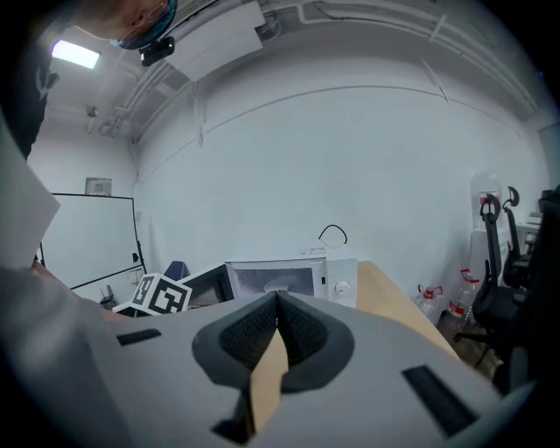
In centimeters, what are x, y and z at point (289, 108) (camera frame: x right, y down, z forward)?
(6.6, -89.7, 83.5)

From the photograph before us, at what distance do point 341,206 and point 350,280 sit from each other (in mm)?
611

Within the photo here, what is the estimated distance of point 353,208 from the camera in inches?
31.20

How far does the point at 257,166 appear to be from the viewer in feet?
3.06

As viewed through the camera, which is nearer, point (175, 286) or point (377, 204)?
point (175, 286)

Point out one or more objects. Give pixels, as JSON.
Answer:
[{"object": "microwave", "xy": [285, 278]}]

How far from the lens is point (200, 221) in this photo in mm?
1113

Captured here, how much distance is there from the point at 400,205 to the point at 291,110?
1041 millimetres

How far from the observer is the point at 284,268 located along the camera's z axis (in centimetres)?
37.6

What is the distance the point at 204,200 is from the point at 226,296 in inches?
37.82

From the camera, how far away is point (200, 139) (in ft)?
3.47

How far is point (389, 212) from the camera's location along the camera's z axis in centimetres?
72.7

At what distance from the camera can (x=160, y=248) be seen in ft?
4.42

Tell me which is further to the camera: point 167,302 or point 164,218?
point 164,218

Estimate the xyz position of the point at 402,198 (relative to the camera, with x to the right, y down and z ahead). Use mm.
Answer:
(822, -168, 692)

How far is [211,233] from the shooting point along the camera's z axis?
108.9cm

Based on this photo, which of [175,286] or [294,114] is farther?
[294,114]

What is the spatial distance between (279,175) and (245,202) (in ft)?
1.07
